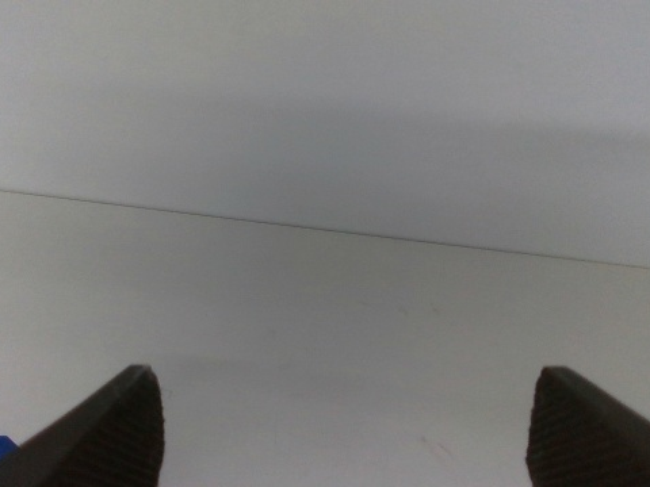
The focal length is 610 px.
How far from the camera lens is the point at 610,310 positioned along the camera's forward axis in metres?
0.590

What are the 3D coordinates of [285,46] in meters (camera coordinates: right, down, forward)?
(-0.034, -0.168, 0.521)

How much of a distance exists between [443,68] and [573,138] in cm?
13.1

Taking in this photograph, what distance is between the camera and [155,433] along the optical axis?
0.114 m

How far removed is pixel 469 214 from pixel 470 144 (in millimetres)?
89

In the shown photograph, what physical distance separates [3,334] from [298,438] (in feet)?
1.042

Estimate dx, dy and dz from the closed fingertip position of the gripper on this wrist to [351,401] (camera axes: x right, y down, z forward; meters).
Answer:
(0.019, 0.106, 0.418)

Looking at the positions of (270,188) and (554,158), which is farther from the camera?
(270,188)

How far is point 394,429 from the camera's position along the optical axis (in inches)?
20.42

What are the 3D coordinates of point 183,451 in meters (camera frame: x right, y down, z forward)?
(-0.119, 0.175, 0.512)

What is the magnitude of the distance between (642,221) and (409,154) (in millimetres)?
229

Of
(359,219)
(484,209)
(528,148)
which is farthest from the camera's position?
(359,219)

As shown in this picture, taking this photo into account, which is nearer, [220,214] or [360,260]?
[360,260]

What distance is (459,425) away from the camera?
51.8 cm

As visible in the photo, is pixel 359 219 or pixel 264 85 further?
pixel 359 219

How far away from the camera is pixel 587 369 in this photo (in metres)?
0.549

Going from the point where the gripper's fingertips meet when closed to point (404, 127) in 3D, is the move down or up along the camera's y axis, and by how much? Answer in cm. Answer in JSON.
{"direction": "up", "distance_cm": 13.8}

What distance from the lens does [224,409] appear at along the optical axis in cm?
53.7

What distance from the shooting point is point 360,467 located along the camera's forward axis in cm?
49.8

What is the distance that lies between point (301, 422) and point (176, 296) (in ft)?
0.631

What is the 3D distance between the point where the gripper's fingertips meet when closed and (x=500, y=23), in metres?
0.429

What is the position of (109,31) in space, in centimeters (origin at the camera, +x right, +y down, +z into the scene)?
(-19.2, -18.8, 54.2)

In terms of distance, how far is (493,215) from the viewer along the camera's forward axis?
24.34 inches

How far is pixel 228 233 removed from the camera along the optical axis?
68.2 cm

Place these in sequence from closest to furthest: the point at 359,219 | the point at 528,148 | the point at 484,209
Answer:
the point at 528,148 → the point at 484,209 → the point at 359,219

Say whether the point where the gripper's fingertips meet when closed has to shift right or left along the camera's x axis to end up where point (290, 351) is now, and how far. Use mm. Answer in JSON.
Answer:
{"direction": "left", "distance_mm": 36}

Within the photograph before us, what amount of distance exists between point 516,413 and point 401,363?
10.5 centimetres
